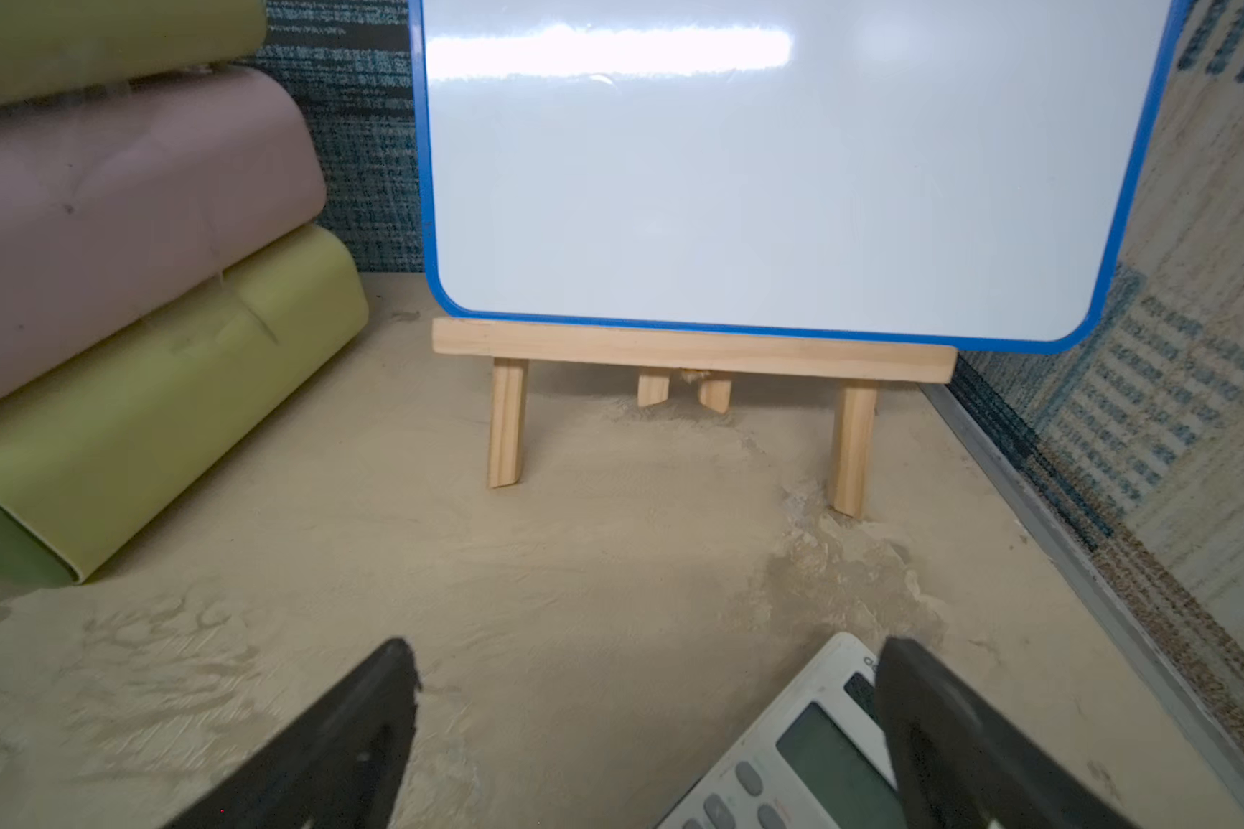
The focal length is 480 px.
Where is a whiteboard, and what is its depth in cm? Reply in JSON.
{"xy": [774, 153], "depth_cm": 20.1}
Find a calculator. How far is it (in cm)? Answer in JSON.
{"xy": [801, 765], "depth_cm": 16.3}
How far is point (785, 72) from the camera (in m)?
0.194
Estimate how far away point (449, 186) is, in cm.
20.7
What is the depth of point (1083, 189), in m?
0.202
